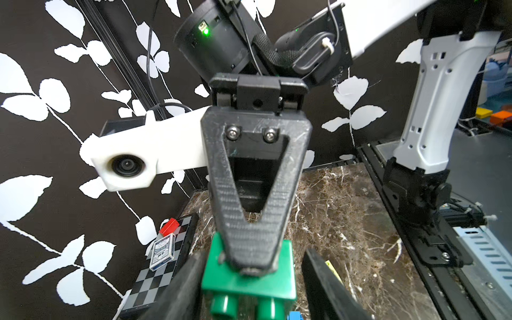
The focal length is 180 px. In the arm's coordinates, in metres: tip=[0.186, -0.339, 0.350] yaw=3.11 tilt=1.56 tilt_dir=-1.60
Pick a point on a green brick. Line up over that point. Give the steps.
Green brick: at (248, 287)
Spot straight below the gripper: (251, 256)
Offset right in the image ≈ 0.008 m
Offset up in the image ≈ -0.027 m
Image right, in the arm's axes = (cos(yaw), sin(yaw)) = (cos(3.11), sin(3.11)) = (-1.000, 0.032)
Image up, in the arm's axes = (-sin(yaw), cos(yaw)) = (-0.032, -1.000)
Move = offset right · image right + offset up · image up = 0.008 · (-1.000, 0.032) + (-0.027) · (-0.032, -1.000) = (-0.007, 0.027) m
Target = tip + move = (0.186, -0.339) + (-0.007, 0.027) = (0.179, -0.312) m
Length of the move = √((-0.007)² + 0.027²) = 0.028 m
Already lined up (within 0.02 m)? 0.028 ≥ 0.02, so no
